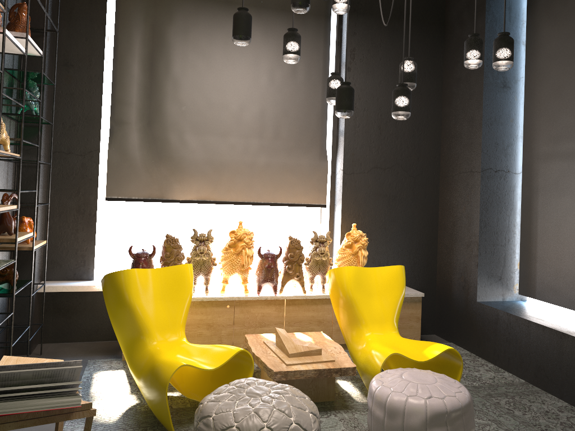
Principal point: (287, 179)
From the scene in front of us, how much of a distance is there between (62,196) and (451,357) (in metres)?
3.54

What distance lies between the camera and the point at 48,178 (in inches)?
177

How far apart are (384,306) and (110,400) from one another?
2.09m

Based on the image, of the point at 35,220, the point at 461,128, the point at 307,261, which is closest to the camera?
the point at 35,220

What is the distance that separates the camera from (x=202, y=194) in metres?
4.86

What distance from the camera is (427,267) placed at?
5.25m

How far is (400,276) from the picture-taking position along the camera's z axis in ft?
13.1

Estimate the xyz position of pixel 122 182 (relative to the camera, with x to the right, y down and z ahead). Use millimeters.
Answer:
(-1546, 29, 4660)

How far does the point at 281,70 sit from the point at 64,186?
7.75 ft

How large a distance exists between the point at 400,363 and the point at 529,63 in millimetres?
3016

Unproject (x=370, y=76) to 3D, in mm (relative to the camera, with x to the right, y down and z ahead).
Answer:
(856, -1064, 5101)

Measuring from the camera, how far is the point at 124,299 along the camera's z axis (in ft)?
10.8

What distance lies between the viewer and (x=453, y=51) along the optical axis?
5.16m

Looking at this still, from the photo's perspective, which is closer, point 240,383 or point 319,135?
point 240,383

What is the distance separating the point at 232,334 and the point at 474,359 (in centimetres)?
219

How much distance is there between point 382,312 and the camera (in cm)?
387

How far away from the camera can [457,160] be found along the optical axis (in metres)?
5.01

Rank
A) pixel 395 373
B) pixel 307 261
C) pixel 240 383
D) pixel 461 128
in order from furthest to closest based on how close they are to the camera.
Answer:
pixel 461 128
pixel 307 261
pixel 395 373
pixel 240 383

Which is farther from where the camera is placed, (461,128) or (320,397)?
(461,128)

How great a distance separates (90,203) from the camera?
4.58 meters

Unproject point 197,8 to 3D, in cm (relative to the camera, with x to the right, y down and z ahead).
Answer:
(-88, -168, 486)

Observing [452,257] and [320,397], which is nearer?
[320,397]

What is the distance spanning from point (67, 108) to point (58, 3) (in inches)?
38.0
